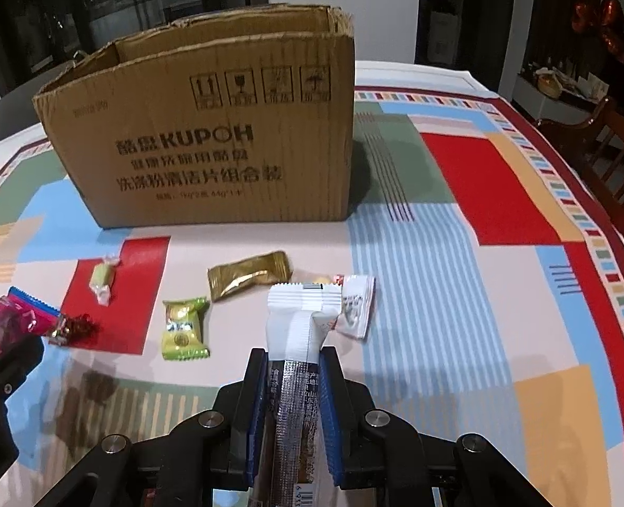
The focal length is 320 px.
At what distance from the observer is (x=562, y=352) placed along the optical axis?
0.178 meters

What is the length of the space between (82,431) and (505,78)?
292.2 cm

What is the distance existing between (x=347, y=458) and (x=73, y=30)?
192.6 centimetres

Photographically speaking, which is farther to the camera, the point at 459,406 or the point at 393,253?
the point at 393,253

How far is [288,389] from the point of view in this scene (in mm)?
100

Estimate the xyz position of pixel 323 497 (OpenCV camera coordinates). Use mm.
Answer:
(8, 127, 135)

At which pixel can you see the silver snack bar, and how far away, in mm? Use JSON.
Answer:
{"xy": [295, 413], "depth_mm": 95}

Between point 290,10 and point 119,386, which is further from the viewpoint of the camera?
point 290,10

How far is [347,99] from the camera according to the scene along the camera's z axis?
0.583 ft

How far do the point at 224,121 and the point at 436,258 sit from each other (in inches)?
7.02

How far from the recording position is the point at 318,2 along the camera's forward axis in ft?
3.230

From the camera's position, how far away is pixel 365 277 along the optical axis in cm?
21.3

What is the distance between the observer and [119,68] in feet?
0.489

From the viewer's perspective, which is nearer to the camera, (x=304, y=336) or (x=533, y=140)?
(x=304, y=336)

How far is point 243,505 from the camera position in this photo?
0.131m

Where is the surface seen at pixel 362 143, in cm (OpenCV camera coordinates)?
(5.7, -12.1, 34.2)

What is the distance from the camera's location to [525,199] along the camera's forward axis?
284mm

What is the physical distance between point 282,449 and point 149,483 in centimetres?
4.4
